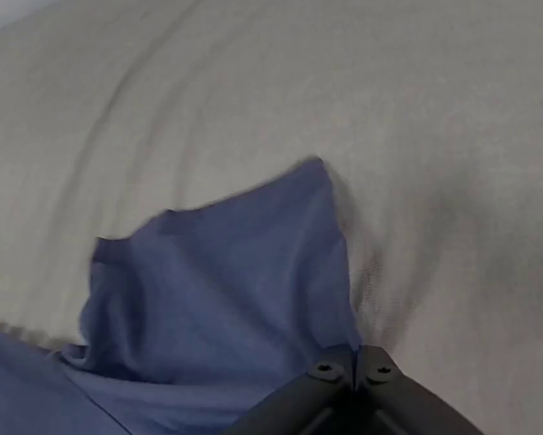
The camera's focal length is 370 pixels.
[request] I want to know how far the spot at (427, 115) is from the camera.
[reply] around 0.228 meters
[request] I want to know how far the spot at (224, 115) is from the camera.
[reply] around 0.287 meters
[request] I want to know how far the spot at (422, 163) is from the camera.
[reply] around 0.210 meters
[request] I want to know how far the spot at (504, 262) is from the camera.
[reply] around 0.165 meters
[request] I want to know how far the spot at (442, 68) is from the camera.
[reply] around 0.248 meters
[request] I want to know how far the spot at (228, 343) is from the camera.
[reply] around 0.186 meters
